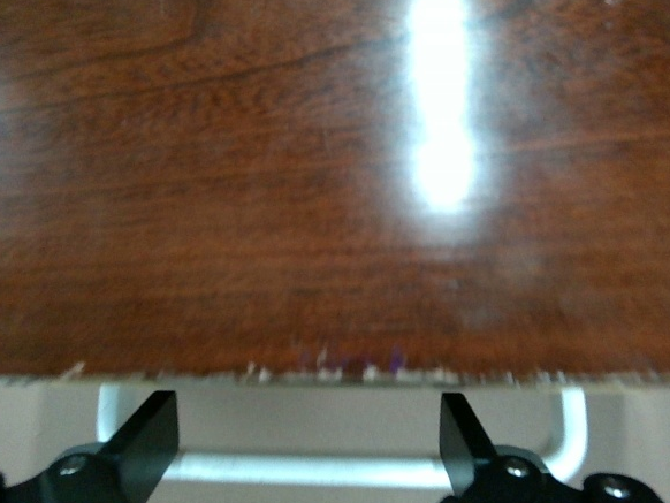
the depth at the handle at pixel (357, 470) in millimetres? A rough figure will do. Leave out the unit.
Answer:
150
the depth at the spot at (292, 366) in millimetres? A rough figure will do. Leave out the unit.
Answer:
101
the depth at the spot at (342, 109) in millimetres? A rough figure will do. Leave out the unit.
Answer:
114
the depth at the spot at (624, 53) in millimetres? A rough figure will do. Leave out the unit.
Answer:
111
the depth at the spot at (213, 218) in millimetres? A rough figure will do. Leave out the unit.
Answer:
110
